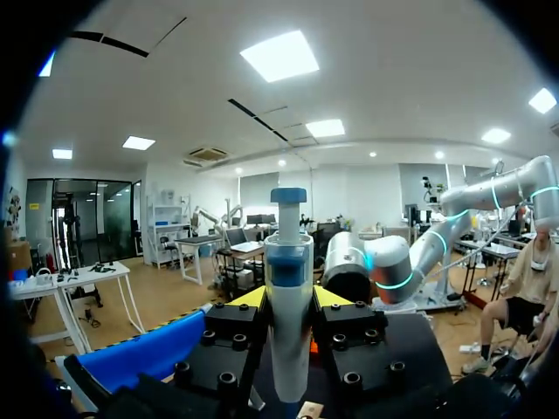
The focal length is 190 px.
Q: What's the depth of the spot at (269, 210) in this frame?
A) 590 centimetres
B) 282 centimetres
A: A)
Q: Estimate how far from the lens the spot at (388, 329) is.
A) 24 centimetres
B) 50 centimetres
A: B)
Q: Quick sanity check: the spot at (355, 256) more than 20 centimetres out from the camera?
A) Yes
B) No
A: A)
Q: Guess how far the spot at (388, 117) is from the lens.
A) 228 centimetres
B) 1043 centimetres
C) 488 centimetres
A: A)
